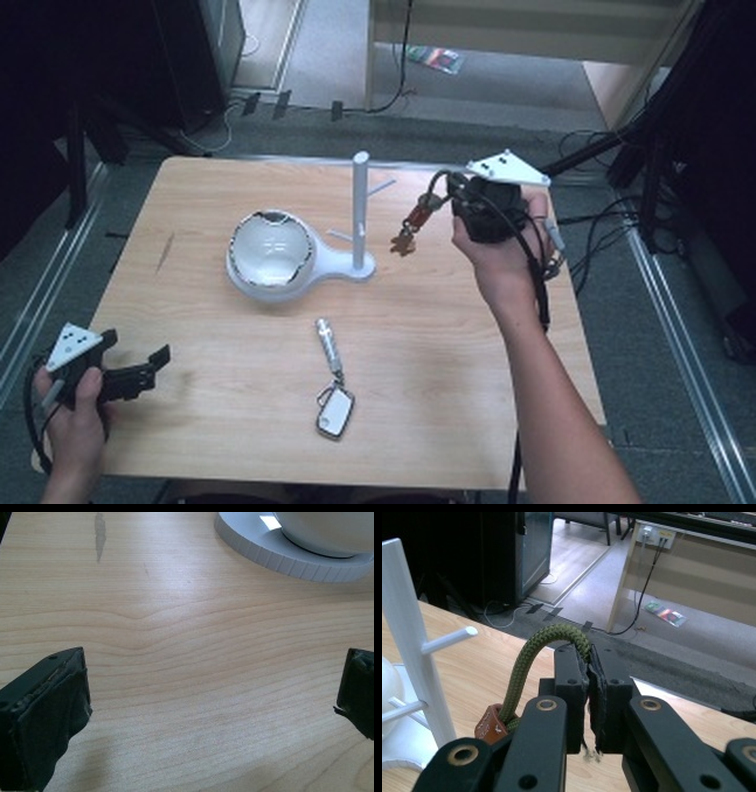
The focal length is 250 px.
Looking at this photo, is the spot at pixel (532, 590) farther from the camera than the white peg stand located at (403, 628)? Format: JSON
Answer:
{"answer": true}
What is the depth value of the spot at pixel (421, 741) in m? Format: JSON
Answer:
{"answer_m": 0.30}
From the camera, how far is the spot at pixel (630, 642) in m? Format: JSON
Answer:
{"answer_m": 1.60}
